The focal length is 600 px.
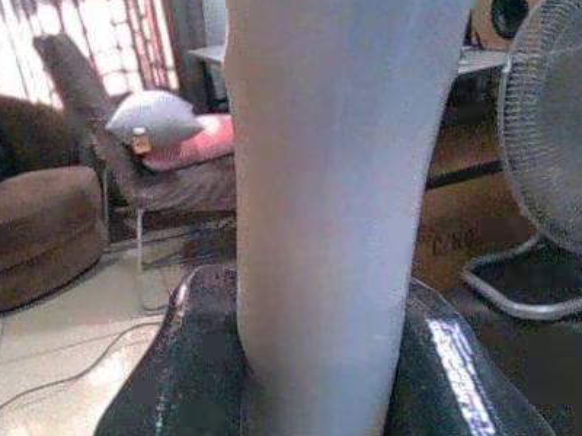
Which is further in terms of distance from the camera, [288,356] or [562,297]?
[562,297]

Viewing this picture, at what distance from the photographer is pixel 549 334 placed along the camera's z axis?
95.0 centimetres

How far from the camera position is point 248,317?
0.069 meters

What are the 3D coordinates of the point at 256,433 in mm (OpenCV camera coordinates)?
(-4, 28, 74)

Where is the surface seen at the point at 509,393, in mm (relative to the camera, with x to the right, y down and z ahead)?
(25, 20, 69)

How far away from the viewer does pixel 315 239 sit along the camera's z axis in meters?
0.060

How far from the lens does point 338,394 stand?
2.66 inches

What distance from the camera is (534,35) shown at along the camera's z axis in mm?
863

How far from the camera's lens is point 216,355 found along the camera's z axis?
0.066 meters

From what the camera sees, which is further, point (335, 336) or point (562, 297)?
point (562, 297)

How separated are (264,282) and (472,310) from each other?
3.273 feet

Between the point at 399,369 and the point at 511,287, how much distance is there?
102.0cm

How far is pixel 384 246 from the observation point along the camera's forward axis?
6.2cm

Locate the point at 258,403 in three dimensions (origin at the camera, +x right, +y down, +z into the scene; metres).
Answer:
(-0.004, 0.023, 0.073)

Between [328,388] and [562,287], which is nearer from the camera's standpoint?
[328,388]

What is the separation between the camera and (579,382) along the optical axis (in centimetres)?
96.0

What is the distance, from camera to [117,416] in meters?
0.059

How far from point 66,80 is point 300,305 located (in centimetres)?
150.3

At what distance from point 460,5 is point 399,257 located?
0.027 meters
